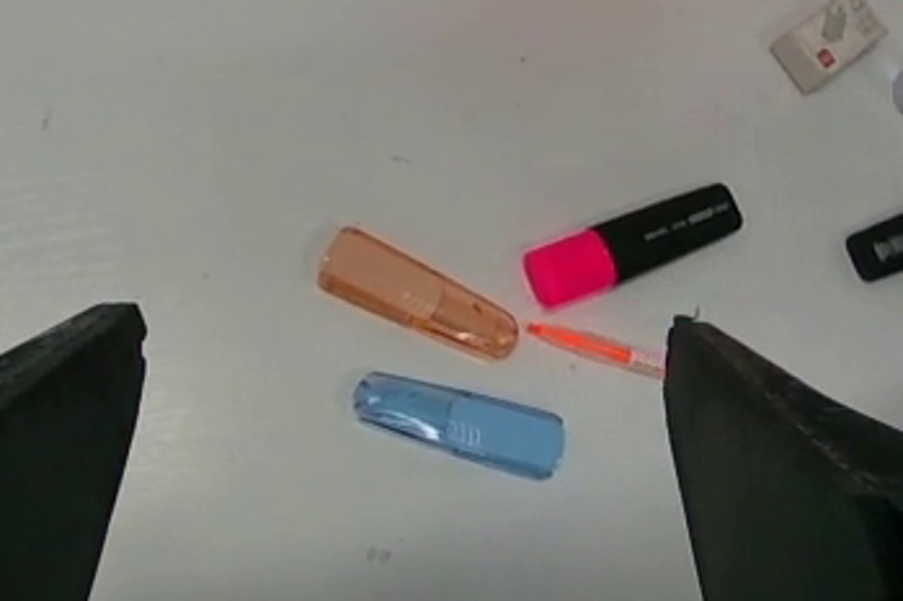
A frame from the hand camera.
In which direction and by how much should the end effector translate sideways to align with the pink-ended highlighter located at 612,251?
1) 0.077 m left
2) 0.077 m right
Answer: 2
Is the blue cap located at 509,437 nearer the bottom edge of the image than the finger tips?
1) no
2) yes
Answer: 2
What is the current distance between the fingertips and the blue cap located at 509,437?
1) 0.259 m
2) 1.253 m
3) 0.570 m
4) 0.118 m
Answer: 1
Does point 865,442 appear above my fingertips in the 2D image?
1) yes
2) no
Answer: 2
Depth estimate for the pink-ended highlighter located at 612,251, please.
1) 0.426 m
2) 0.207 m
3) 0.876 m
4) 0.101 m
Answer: 1
